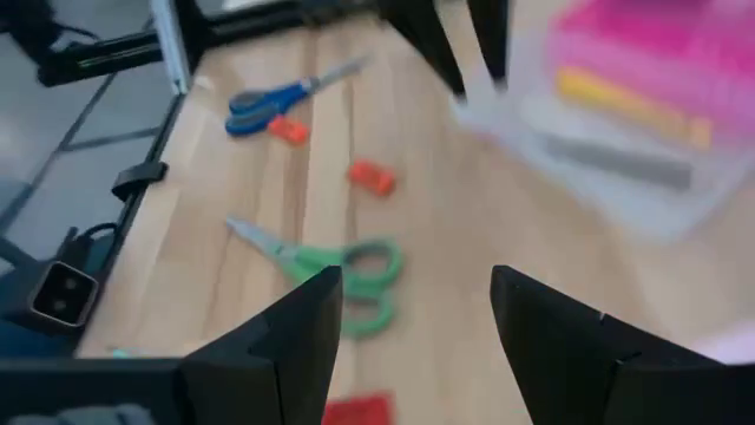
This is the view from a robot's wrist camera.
Question: The small red eraser seen at (371, 176) stays where it is. Does the green scissors seen at (302, 260) need to move up or down in the image to get there? Return JSON.
Answer: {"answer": "up"}

Question: Are the fingers to the left of the small red eraser seen at (371, 176)? Return JSON.
Answer: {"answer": false}

Question: Which horizontal side of the robot's hand does the green scissors seen at (302, 260) occupy in the photo? Return JSON.
Answer: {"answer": "left"}

Question: Does forward motion of 0.1 meters put the gripper's fingertips on the far side of the point level with the green scissors seen at (302, 260)? Return JSON.
Answer: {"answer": false}

